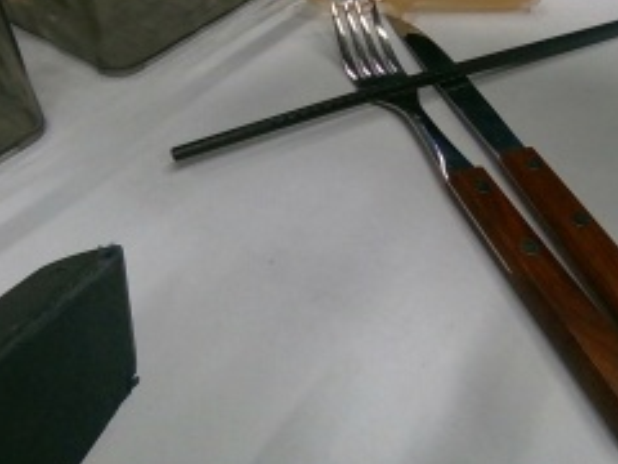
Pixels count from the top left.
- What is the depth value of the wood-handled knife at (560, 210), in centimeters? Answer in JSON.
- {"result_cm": 17.0}
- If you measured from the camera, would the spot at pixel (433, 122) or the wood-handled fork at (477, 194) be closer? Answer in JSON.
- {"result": "wood-handled fork at (477, 194)"}
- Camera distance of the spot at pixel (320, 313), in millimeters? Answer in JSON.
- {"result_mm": 155}
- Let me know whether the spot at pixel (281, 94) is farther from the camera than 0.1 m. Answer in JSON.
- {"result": true}
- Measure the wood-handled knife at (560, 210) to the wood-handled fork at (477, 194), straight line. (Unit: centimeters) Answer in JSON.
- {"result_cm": 2.6}
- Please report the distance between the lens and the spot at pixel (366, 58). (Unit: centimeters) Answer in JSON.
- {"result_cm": 23.3}
